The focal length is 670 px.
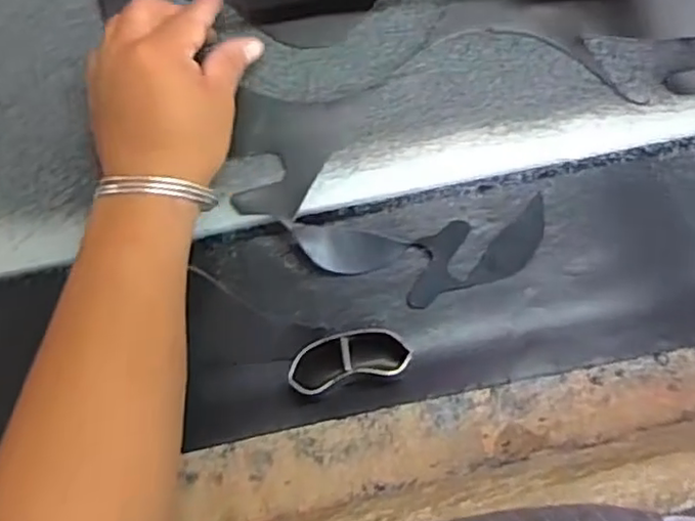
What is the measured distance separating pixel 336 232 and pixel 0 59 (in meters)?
0.237

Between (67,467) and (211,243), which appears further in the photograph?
(211,243)

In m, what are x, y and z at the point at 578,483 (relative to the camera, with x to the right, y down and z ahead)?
(0.146, 0.140, 0.414)

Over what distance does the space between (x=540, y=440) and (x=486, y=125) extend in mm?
215

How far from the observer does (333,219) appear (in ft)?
1.525

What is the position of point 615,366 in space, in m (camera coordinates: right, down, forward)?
(0.184, 0.072, 0.446)

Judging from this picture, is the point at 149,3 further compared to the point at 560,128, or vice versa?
the point at 560,128

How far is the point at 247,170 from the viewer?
432mm

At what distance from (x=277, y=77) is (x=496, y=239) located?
185 mm

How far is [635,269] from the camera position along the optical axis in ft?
1.501

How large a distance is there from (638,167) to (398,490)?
280mm

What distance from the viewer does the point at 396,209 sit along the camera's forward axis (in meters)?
0.469

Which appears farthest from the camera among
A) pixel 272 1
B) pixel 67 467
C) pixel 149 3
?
pixel 272 1

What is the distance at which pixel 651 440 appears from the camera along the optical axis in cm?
43.5

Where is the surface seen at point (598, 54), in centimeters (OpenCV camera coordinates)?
(16.7, -13.6, 42.9)

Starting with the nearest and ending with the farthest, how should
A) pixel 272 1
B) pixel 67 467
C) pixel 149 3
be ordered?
pixel 67 467, pixel 149 3, pixel 272 1

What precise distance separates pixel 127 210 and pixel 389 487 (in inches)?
9.66

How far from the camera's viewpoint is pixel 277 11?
1.425 ft

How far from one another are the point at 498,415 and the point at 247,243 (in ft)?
0.686

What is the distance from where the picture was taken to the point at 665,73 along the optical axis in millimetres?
430

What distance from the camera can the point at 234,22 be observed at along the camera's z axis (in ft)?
1.416

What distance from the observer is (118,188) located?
360 mm
